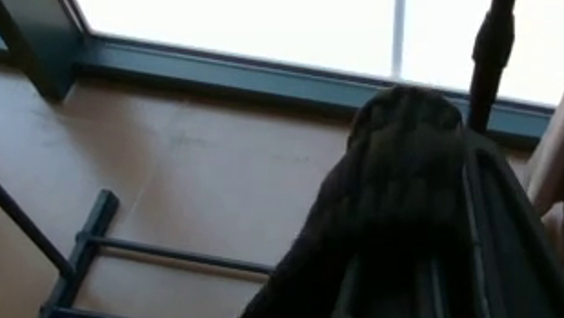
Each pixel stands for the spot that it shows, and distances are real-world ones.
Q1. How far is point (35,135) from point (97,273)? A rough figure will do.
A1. That's roughly 0.4 m.

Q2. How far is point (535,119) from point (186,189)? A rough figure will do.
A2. That's roughly 0.9 m.

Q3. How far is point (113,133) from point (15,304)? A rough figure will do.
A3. That's roughly 0.5 m.

